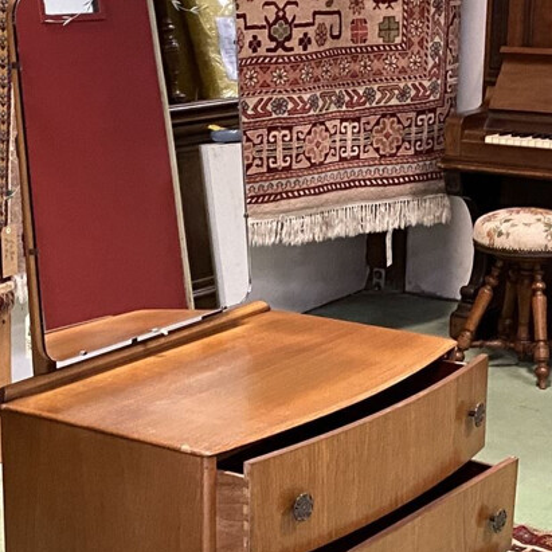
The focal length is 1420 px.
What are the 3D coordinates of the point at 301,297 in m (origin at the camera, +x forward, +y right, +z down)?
(5.18, 0.09, 0.08)

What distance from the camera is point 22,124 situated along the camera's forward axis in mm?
2038

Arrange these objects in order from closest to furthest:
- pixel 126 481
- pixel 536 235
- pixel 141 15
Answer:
pixel 126 481, pixel 141 15, pixel 536 235

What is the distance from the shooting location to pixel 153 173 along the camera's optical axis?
7.49ft

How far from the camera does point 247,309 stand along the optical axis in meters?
2.50

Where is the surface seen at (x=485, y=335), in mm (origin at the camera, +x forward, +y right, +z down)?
(4816, 708, 200)

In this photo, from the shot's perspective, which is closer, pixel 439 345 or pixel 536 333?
pixel 439 345

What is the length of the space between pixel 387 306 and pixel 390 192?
61 cm

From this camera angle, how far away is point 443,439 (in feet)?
7.36

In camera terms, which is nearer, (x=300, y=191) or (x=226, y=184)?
(x=226, y=184)

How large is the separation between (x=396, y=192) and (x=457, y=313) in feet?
1.50

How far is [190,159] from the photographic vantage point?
2.35 meters

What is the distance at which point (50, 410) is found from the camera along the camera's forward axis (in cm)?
198

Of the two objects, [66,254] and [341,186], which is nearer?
[66,254]

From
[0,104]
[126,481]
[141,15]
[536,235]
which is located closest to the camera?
[126,481]

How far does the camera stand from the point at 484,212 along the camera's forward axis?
4775 mm

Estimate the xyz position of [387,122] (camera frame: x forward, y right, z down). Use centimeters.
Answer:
(479, 37, -51)

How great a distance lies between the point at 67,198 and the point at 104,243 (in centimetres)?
10

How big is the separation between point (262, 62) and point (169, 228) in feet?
6.81

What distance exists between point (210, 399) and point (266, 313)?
1.73 ft

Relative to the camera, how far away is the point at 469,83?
5217 mm

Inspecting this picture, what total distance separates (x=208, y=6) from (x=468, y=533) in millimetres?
962

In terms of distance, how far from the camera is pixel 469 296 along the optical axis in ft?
15.6
